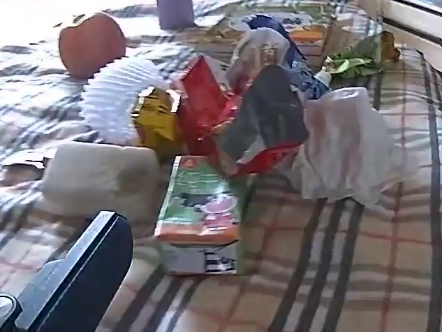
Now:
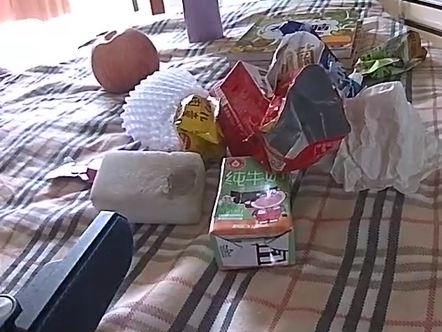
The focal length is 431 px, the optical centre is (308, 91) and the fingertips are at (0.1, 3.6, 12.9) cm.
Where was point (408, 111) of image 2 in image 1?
[373, 118]
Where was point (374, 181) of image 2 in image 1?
[333, 190]
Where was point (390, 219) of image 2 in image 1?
[347, 231]
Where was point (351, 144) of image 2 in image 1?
[310, 150]
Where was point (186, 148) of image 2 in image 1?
[141, 143]
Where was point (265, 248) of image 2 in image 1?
[213, 255]
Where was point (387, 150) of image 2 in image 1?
[348, 159]
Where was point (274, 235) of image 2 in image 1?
[222, 243]
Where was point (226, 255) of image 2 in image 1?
[172, 260]
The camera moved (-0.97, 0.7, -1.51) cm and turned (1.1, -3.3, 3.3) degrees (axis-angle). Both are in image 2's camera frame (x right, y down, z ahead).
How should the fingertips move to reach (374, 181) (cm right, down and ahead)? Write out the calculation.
Same point in image 1: (333, 190)
Lens distortion: small
Without the rotation = (333, 190) rotated by (-1.1, 3.3, -3.3) degrees = (364, 197)
Disparity in y = 197 - 181 = 16 px
Pixels from centre = 197 - 91 = 106 px
Depth = (focal length * move down - pixels from centre * move ahead) / disparity = (431 * 0.7 - 106 * (-1.51)) / 16 = (301.7 - (-160.06)) / 16 = 461.76 / 16 = 28.9 cm
Right of the camera: about 4.5 cm
Down from the camera: about 6.2 cm
From the fingertips = (right, down, depth) - fingertips = (4.5, 6.2, 28.9) - (0.1, 3.6, 12.9) = (4.4, 2.6, 16.0) cm
Would closing now pinch that exact spot? no
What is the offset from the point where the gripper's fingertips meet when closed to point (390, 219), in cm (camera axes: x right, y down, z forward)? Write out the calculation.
Same point in image 1: (347, 231)
Lens distortion: small
Without the rotation = (347, 231) rotated by (-1.1, 3.3, -3.3) degrees = (381, 238)
Disparity in y = 238 - 219 = 19 px
Pixels from centre = 238 - 91 = 147 px
Depth = (focal length * move down - pixels from centre * move ahead) / disparity = (431 * 0.7 - 147 * (-1.51)) / 19 = (301.7 - (-221.97)) / 19 = 523.67 / 19 = 27.6 cm
Right of the camera: about 5.5 cm
Down from the camera: about 8.5 cm
From the fingertips = (right, down, depth) - fingertips = (5.5, 8.5, 27.6) - (0.1, 3.6, 12.9) = (5.4, 4.9, 14.7) cm
Would closing now pinch that exact spot? no
